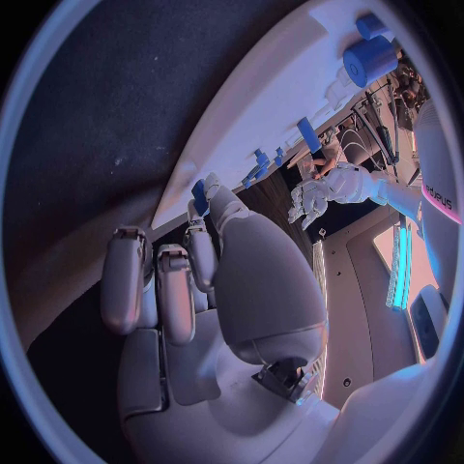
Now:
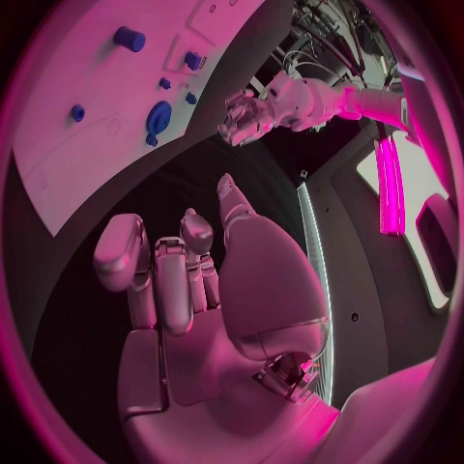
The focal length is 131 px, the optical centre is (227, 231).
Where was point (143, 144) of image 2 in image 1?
[239, 182]
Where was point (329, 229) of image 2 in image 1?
[337, 292]
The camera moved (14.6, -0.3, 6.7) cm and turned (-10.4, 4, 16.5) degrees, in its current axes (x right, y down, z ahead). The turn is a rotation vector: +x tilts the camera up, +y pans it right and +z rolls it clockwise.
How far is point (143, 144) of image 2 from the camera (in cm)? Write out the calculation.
Same point in image 1: (239, 182)
Lens distortion: too large to triangulate
Depth ~ 21.6 cm
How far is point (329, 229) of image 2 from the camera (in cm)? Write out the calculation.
Same point in image 1: (337, 292)
Lens distortion: too large to triangulate
Depth ~ 162.3 cm
